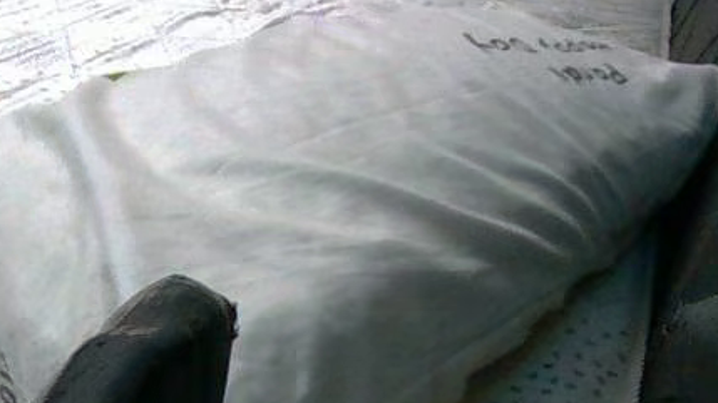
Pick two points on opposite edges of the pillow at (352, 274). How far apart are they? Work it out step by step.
Real span ≈ 25.4 cm
Endpoints: (170, 69), (459, 394)
Span in pixels = √((459 − 170)² + (394 − 69)²) = 435 px
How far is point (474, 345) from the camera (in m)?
0.36
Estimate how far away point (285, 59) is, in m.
0.42
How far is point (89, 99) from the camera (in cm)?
38.1
